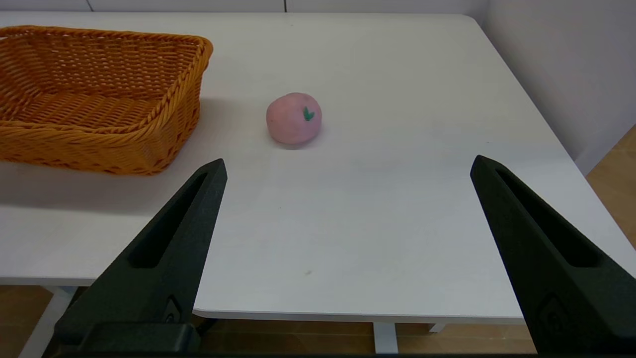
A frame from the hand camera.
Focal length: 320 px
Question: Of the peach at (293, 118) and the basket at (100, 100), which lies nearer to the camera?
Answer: That would be the peach.

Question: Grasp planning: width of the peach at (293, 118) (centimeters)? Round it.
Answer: The peach at (293, 118): about 6 cm.

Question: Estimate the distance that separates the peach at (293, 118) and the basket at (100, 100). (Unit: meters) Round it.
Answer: It comes to 0.27 m.

